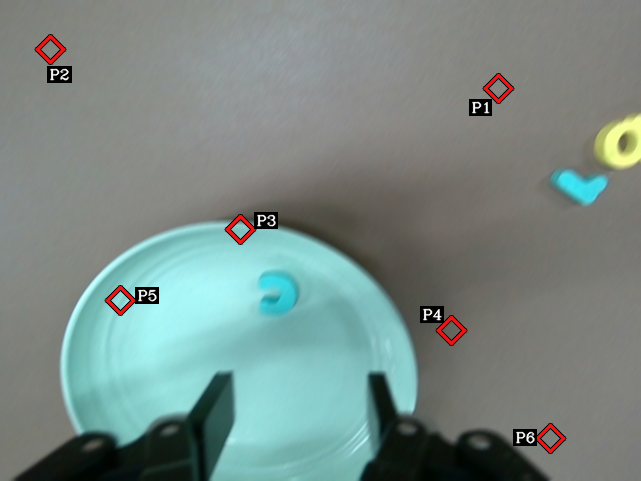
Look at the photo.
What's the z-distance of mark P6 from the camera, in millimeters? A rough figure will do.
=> Approximately 264 mm
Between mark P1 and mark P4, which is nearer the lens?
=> Mark P1
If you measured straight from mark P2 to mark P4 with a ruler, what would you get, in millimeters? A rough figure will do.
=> Approximately 265 mm
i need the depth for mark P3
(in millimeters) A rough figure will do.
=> Approximately 195 mm
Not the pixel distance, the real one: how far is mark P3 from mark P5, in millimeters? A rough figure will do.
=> Approximately 86 mm
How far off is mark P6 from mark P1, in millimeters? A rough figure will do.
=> Approximately 232 mm
